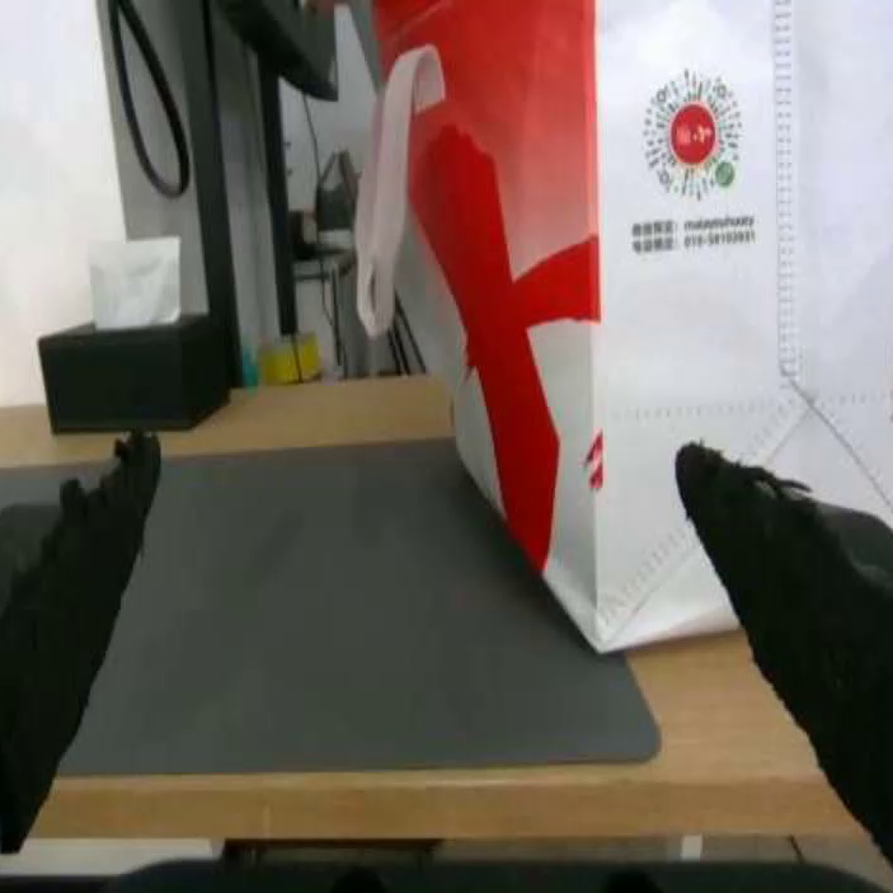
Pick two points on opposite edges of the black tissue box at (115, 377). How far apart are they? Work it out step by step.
Physical span ≈ 22.7 cm
Endpoints: (45, 384), (227, 368)
Span in pixels = √((227 - 45)² + (384 - 368)²) = 183 px
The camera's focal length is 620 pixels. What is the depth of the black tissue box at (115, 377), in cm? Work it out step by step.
Distance from the camera = focal length × physical span / span in pixels = 620 × 22.7 / 183 = 76.9 cm
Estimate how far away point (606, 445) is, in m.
0.312
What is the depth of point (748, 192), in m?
0.293
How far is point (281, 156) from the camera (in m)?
1.462
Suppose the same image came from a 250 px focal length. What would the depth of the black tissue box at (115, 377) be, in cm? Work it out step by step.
Distance from the camera = focal length × physical span / span in pixels = 250 × 22.7 / 183 = 31.0 cm
